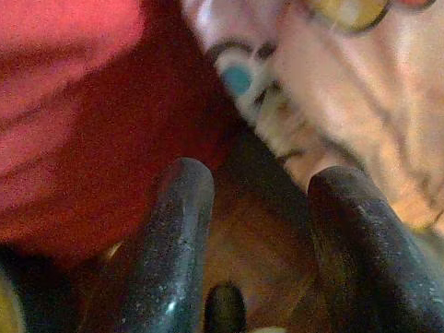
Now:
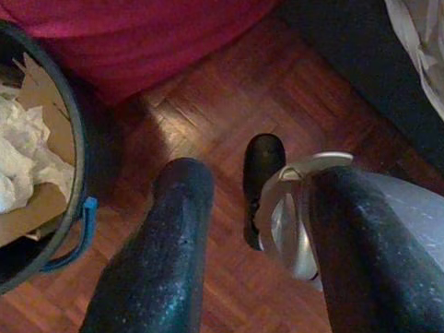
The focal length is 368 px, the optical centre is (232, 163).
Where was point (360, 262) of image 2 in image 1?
on the gripper
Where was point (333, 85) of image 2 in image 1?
[279, 227]
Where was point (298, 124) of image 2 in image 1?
[251, 268]
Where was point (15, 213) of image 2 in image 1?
out of view
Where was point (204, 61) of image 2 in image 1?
hidden
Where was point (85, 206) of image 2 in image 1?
out of view
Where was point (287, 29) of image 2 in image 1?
[231, 181]
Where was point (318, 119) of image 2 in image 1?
[268, 261]
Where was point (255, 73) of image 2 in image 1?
hidden
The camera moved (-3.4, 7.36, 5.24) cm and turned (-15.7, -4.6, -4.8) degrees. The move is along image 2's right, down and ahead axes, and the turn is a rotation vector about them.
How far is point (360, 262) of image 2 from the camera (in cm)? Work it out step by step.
Same point in image 1: it moves with the camera, so can't triangulate
Depth by eye: about 6.6 cm
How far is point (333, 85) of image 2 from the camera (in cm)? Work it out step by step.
Same point in image 1: (279, 227)
Lens distortion: small
Corrected for the turn = (279, 227) rotated by (15.7, 4.6, 4.8) degrees = (308, 131)
Parallax in y = 131 - 85 = 46 px
Pixels from centre = 131 - 163 = -32 px
Depth = (focal length * move down - pixels from centre * move ahead) / parallax = (368 * 7.36 - (-32) * 5.24) / 46 = (2708.48 - (-167.68)) / 46 = 2876.16 / 46 = 62.5 cm
